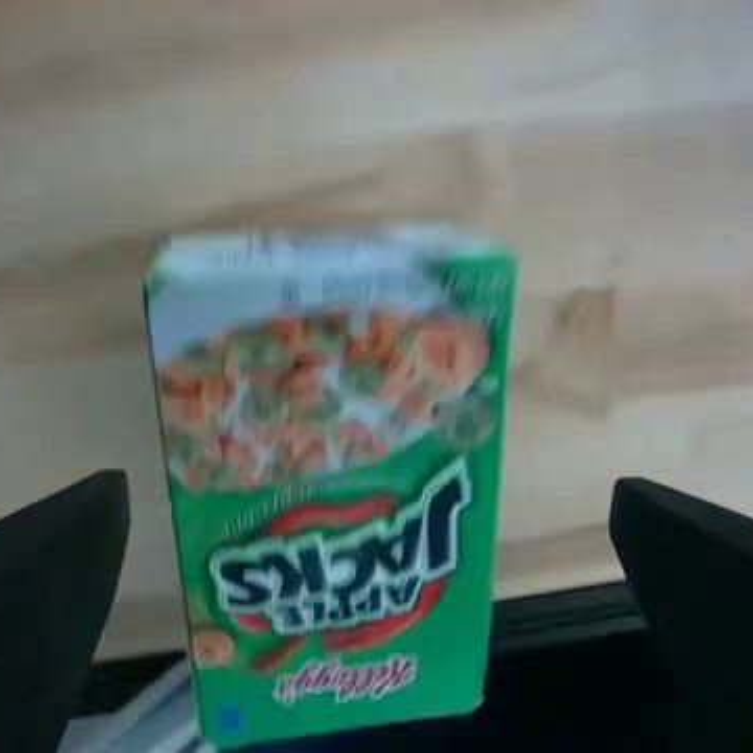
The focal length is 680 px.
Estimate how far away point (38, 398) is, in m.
0.184
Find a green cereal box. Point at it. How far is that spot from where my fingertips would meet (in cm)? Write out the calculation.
Where the fingertips would meet: at (374, 502), depth ≈ 11.0 cm
Green cereal box: at (327, 482), depth ≈ 15.0 cm
Ahead = object depth − fingertip depth = 15.0 − 11.0 = 4.0 cm
Right of the fingertips ≈ -0.7 cm
Down from the fingertips ≈ 0.3 cm
Distance = √(ahead² + right² + down²) = √(4.0² + (-0.7)² + 0.3²) = 4.1 cm
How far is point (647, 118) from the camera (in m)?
0.170
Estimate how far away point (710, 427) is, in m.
0.207
